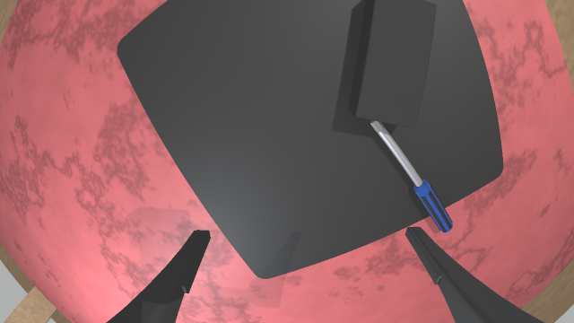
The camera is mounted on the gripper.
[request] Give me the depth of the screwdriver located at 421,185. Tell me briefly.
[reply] Around 20.5 centimeters.
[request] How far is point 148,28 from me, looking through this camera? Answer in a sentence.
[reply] Its depth is about 17.9 centimeters.
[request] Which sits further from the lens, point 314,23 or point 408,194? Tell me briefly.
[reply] point 408,194
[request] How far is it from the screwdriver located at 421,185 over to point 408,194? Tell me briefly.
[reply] Approximately 2.0 centimeters.
